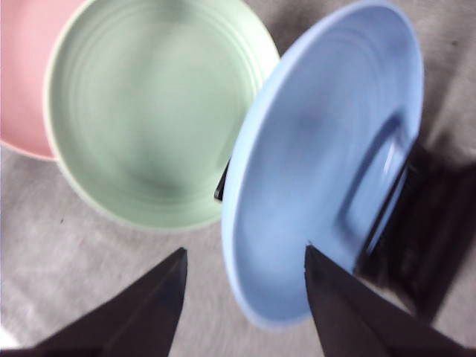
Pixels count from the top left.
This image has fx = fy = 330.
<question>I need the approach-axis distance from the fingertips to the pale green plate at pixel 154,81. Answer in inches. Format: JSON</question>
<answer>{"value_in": 7.2}</answer>
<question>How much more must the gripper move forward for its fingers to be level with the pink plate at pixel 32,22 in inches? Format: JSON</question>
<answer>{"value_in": 10.0}</answer>
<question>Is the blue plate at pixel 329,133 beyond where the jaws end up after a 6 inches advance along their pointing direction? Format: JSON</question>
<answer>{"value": false}</answer>
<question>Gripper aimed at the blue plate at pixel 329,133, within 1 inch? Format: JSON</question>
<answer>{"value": false}</answer>
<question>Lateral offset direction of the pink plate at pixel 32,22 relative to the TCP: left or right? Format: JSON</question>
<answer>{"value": "left"}</answer>
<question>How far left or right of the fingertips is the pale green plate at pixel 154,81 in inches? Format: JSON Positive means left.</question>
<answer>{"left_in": 2.9}</answer>
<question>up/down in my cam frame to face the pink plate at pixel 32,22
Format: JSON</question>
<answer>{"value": "up"}</answer>
